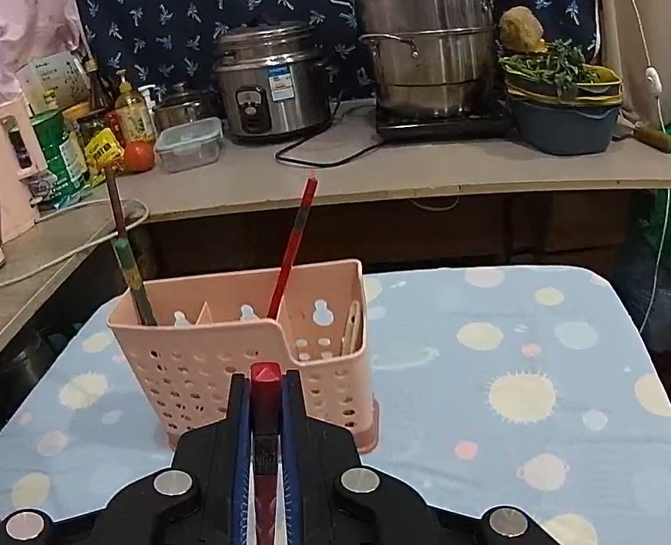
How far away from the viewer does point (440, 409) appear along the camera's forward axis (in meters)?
0.396

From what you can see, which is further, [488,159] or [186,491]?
[488,159]

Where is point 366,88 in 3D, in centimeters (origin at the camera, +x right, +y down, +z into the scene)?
(9.7, -51.5, 127.3)

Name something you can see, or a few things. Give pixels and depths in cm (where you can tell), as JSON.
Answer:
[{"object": "bench", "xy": [557, 371], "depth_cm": 40.9}, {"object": "bright red chopstick", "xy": [264, 525]}]

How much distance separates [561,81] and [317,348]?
2.032 feet

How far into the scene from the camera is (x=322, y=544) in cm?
6.8

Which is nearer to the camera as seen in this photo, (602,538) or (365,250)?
(602,538)

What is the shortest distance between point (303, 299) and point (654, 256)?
2.949 feet

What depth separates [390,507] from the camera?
72mm

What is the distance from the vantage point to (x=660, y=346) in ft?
3.184

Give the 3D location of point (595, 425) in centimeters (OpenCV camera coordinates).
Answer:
(22.5, 12.6, 34.7)

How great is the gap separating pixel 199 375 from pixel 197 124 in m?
0.869

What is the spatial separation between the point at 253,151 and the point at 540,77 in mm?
618

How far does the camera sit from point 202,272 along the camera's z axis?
1.002m

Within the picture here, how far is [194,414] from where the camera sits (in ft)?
1.178

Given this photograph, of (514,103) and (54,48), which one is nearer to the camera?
(514,103)

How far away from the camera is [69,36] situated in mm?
1143

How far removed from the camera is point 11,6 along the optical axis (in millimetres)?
864
